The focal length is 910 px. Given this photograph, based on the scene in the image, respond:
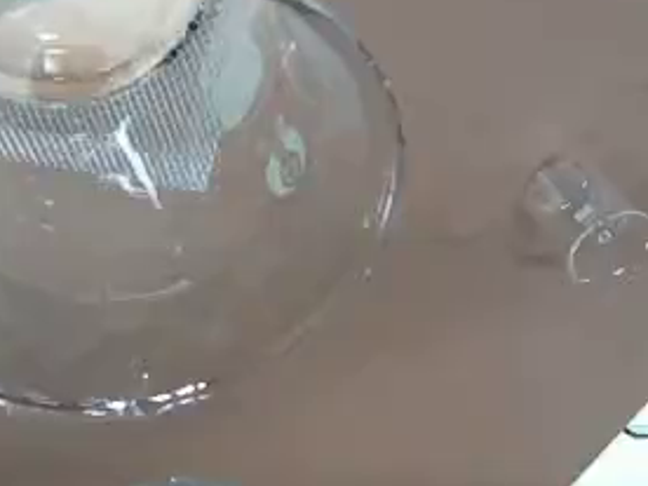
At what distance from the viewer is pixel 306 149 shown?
0.187 meters

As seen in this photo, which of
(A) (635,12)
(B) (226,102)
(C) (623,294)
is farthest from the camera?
(C) (623,294)

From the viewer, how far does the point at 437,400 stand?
64.3cm

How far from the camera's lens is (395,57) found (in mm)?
448

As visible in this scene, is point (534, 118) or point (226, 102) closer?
point (226, 102)

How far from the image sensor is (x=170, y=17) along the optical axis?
251 mm

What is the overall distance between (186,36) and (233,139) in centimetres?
3.9

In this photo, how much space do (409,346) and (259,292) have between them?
41.9 centimetres

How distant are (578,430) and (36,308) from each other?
24.67 inches

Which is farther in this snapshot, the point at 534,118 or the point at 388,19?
the point at 534,118

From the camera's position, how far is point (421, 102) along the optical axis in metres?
0.471

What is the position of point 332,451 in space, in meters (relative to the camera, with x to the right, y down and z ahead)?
(0.005, 0.148, 0.642)

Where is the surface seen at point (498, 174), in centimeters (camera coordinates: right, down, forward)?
(9.7, -3.8, 52.2)

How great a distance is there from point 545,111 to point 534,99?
12mm

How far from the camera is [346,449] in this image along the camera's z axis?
25.38 inches

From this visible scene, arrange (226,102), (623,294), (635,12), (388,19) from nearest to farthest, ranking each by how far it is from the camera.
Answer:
1. (226,102)
2. (388,19)
3. (635,12)
4. (623,294)

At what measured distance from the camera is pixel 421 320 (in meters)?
0.580

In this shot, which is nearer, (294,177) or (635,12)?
(294,177)

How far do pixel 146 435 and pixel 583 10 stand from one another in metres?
0.352

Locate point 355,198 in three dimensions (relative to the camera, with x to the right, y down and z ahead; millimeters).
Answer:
(6, -8, 169)

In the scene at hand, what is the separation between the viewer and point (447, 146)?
495 millimetres

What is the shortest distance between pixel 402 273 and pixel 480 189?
0.068m

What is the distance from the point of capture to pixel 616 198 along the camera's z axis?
0.550 metres
